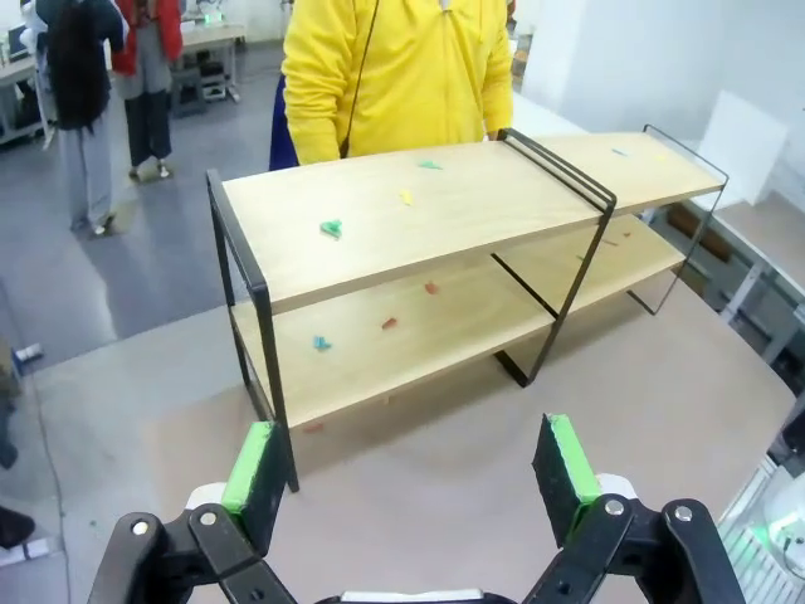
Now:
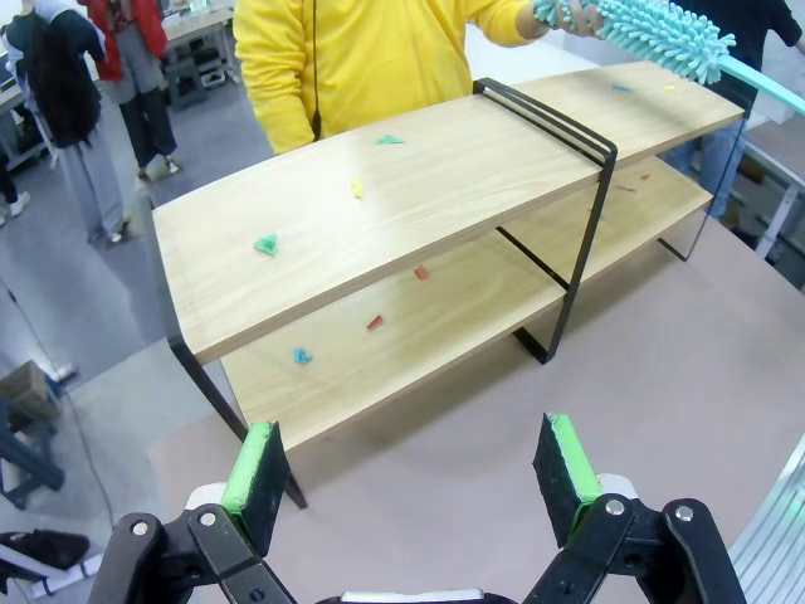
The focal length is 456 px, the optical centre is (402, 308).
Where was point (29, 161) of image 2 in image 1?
[22, 139]
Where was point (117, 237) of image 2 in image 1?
[101, 229]
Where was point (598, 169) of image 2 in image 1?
[599, 213]
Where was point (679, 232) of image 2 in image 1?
[650, 289]
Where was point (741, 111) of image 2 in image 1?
[720, 183]
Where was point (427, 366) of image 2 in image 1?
[434, 365]
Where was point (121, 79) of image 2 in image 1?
[132, 74]
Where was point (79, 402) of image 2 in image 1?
[42, 384]
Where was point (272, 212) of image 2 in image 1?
[333, 203]
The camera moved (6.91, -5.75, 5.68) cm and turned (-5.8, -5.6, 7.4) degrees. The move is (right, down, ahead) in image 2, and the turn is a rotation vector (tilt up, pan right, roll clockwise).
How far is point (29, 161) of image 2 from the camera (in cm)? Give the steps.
Match in image 1: (22, 139)
Lens distortion: too large to triangulate
Estimated depth ≈ 321.1 cm
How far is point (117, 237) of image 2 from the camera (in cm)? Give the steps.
Match in image 1: (101, 229)
Lens distortion: too large to triangulate
Estimated depth ≈ 221.5 cm
